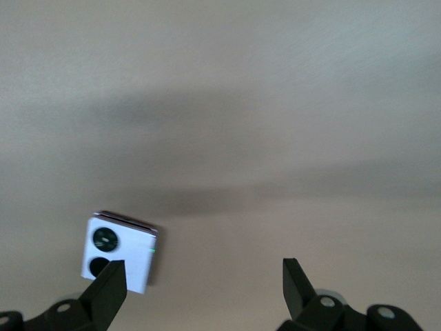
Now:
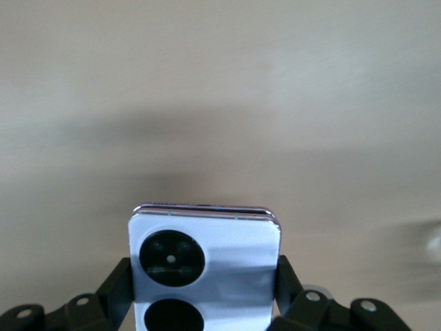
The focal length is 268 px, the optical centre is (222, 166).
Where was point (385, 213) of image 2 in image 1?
out of view
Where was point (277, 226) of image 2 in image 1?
moved
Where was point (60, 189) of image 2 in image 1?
[189, 119]
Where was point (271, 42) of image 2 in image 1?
out of view
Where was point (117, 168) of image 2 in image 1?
[258, 94]
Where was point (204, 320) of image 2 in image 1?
out of view
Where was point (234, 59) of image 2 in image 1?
out of view
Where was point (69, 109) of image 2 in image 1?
[211, 22]
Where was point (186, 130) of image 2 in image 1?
[347, 49]
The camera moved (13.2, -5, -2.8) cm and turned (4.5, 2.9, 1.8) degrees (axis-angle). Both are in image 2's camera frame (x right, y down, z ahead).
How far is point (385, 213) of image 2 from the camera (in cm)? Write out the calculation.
Same point in image 1: out of view, so can't triangulate
Depth ≈ 28.7 cm
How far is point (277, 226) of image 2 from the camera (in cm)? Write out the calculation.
Same point in image 1: it moved, so can't triangulate
Depth ≈ 12.6 cm
